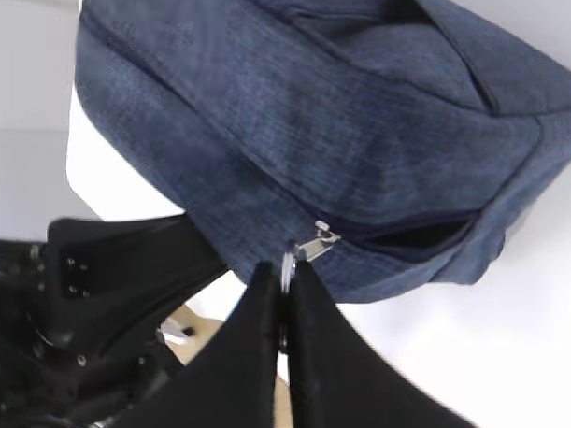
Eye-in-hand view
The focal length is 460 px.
1. Which of the point at (109, 206) or the point at (44, 67) is the shorter distance from the camera?
point at (109, 206)
2. What is the Euclidean distance between the point at (140, 229) and the point at (272, 113), in mm? Number only.
89
3. What distance separates the point at (475, 410) from the camera, in mm? Number only.
314
4. What depth does the camera see the point at (562, 292) at, in mm? Number only.
268
5. What is the depth value of the point at (272, 113), in mm? Number only.
174
6. How far away from the viewer does the point at (158, 270) sit, in mm? Number only.
211
7. Give me the depth of the point at (140, 229). (Unit: mm) Number only.
217
